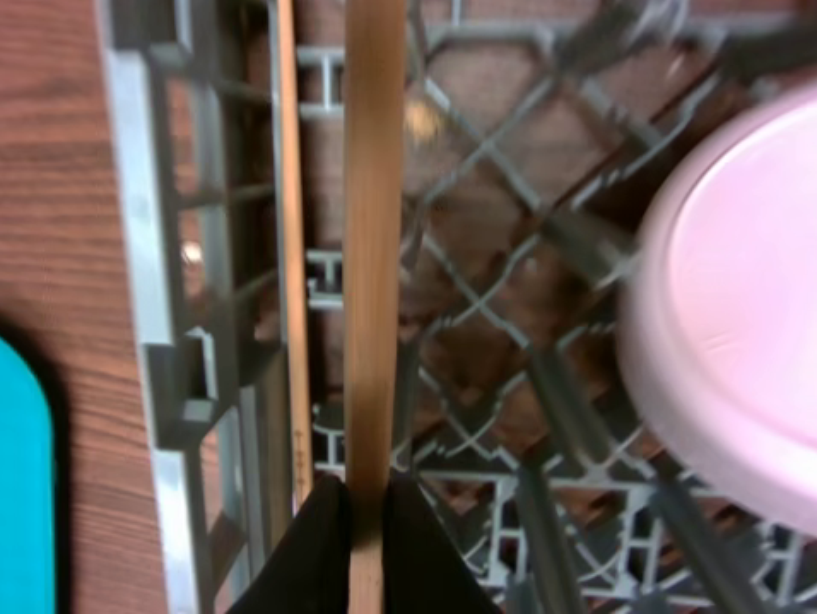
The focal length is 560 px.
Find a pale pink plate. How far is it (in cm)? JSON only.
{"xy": [769, 305], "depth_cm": 12.3}
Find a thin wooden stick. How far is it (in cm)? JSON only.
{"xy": [371, 371], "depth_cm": 8.7}
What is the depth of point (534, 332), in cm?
22.3
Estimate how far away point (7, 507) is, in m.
0.285
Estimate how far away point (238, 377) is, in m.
0.181
